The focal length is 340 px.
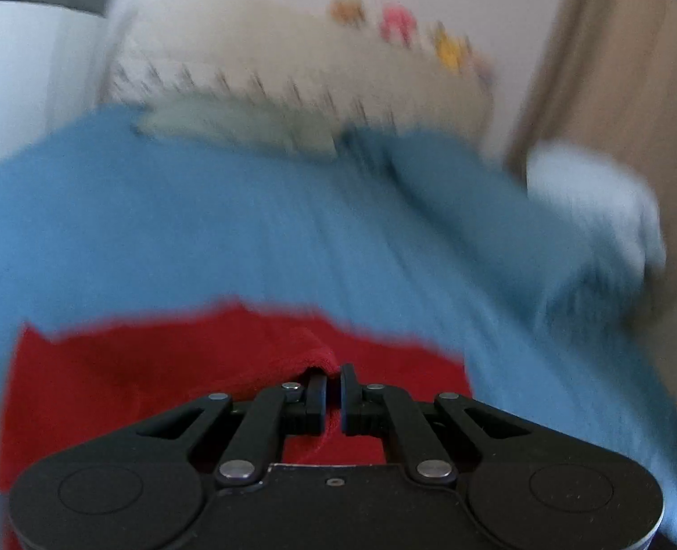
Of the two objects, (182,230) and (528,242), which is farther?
(528,242)

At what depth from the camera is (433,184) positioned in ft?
2.744

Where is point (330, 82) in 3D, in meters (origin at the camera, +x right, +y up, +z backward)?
(-0.034, 0.845, -1.292)

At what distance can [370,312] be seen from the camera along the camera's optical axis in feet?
1.447

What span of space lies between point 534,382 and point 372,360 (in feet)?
0.861

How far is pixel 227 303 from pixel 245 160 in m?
0.605

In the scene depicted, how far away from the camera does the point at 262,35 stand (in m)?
1.139

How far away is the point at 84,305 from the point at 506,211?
726 mm

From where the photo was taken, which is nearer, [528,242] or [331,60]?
[528,242]

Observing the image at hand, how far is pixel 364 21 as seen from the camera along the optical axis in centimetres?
121.8

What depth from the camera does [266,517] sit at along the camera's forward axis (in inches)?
1.76

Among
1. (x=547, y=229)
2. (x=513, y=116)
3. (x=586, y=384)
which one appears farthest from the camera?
(x=513, y=116)

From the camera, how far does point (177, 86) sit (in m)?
1.139

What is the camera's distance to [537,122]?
3.556 ft

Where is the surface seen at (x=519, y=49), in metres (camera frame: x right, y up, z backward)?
(1.052, 1.353, -1.414)

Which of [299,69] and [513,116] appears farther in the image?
[513,116]

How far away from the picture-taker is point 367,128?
1276mm

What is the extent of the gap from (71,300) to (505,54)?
212.0 centimetres

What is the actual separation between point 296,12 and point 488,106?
1.066 meters

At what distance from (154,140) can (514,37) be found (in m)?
1.938

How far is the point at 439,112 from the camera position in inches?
57.10

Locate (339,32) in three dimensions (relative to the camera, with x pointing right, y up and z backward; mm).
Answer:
(3, 1088, -1209)

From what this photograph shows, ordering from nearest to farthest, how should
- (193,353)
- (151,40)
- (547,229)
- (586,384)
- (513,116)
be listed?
(193,353) < (586,384) < (547,229) < (151,40) < (513,116)
